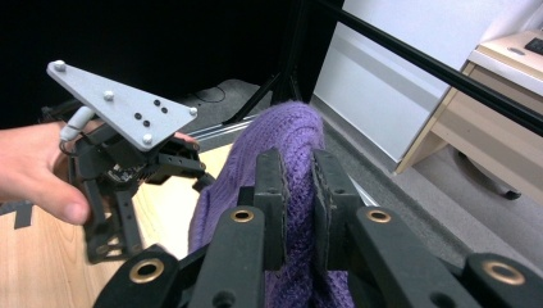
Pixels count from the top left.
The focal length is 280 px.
Query: How far does the surface at x=295, y=30 lie from the point of view of this shot, in centimeters?
Result: That's 132.7 cm.
Query: Which is the closer of the two, the surface at x=185, y=40 or the surface at x=37, y=153?
Result: the surface at x=37, y=153
Query: What's the spatial distance between the surface at x=446, y=196 and the surface at x=185, y=40, in centimeters?
Result: 160.2 cm
Query: Depth of the surface at x=127, y=126 from the viewer, in centimeters?
Result: It's 18.5 cm away.
Query: camera-to-surface at x=523, y=186 minus camera-to-surface at x=82, y=113, in centimeters?
Result: 91.3 cm farther.
Query: Depth reading at the surface at x=446, y=196, in centimeters?
Result: Looks like 145.4 cm.
Query: Estimate the real-world distance between the surface at x=295, y=30 and the surface at x=127, y=126. I need it in centimeters.
Result: 129.4 cm
